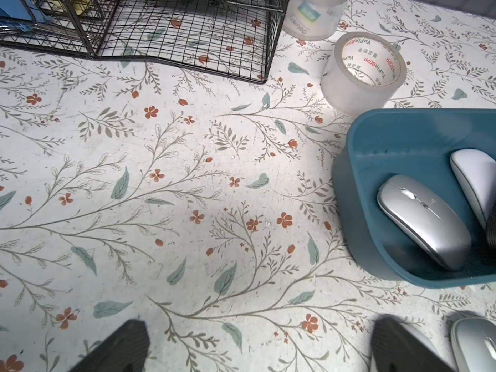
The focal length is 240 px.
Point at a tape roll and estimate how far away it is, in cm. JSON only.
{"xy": [365, 72], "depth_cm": 35.2}
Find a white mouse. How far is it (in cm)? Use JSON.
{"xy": [479, 173], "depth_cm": 28.7}
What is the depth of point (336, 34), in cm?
38.0
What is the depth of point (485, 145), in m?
0.305
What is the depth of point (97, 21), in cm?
32.2
